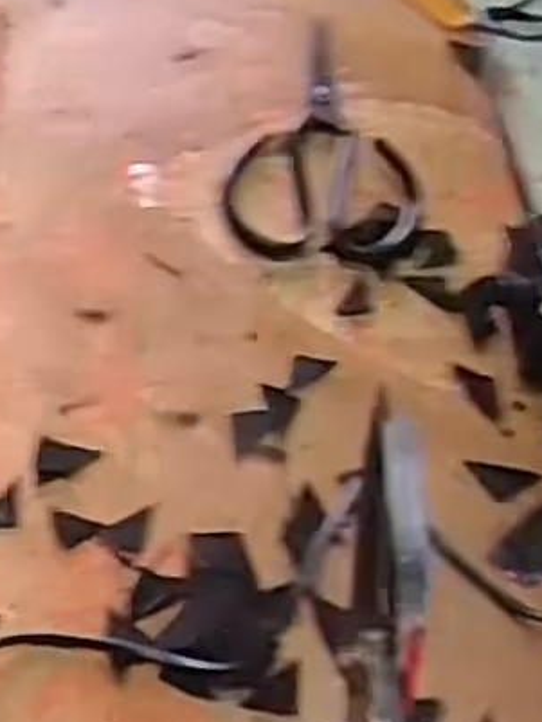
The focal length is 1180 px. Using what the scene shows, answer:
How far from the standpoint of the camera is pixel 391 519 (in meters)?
0.352

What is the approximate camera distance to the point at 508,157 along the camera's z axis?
2.170 ft

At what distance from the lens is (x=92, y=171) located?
63.2 centimetres

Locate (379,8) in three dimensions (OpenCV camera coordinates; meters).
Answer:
(0.065, -0.214, 0.722)

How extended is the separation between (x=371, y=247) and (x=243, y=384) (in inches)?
4.31

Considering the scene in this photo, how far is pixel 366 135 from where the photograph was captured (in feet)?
2.170

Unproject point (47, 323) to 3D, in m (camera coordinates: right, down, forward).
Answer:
(-0.110, -0.019, 0.573)

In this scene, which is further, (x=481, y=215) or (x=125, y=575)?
(x=481, y=215)

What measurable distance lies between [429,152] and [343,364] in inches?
5.96

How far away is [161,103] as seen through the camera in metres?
0.668

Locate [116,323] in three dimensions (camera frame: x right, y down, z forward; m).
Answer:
(-0.077, -0.019, 0.579)

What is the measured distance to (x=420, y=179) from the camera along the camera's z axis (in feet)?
2.149

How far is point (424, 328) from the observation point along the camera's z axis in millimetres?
604

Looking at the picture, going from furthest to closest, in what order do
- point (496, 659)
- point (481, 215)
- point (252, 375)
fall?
point (481, 215)
point (252, 375)
point (496, 659)

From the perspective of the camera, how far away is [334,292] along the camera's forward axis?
0.610 meters

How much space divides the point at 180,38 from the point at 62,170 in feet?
0.414

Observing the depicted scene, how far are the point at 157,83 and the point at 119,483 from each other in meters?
0.261

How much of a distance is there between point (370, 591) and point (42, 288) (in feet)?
0.942

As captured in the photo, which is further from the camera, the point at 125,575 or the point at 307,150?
the point at 307,150

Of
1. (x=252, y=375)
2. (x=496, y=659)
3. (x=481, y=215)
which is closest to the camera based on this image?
(x=496, y=659)

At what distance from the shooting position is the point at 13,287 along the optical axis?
58.2cm

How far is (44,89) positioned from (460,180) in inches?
9.36

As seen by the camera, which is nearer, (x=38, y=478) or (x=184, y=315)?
(x=38, y=478)
